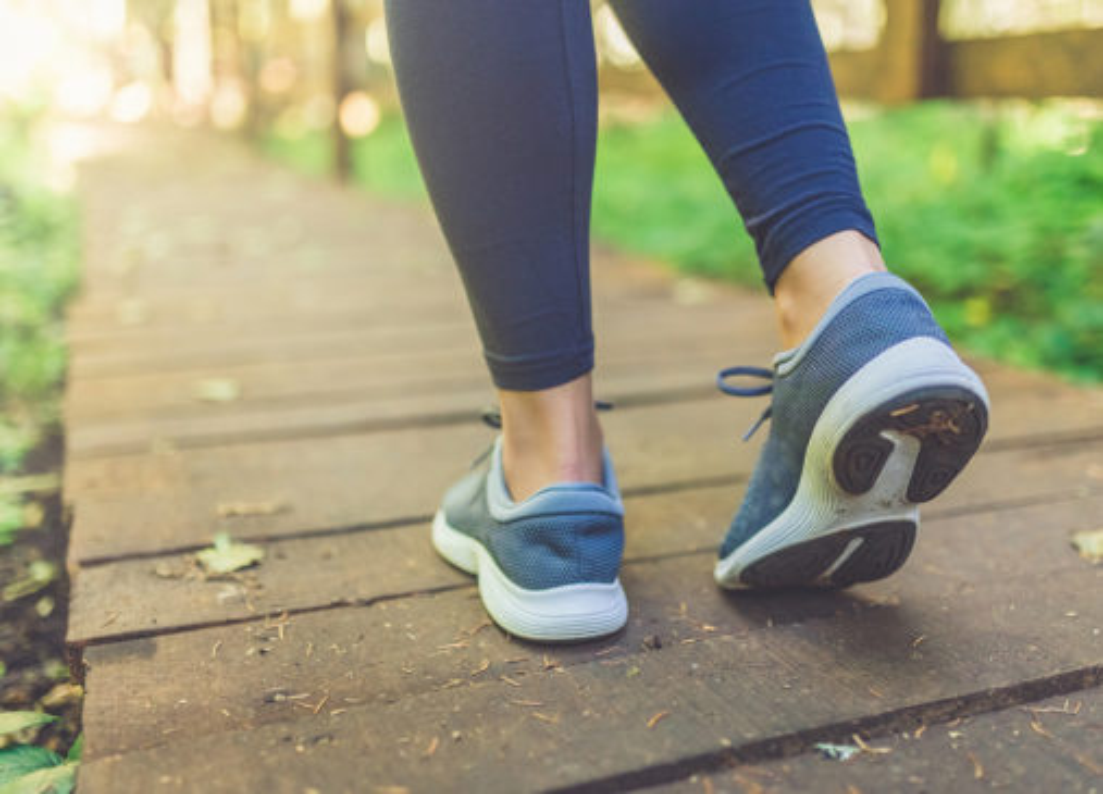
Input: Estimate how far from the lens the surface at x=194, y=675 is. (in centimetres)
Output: around 96 cm
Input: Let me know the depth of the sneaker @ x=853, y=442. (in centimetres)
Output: around 93 cm
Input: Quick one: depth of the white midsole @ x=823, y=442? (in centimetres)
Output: around 94 cm
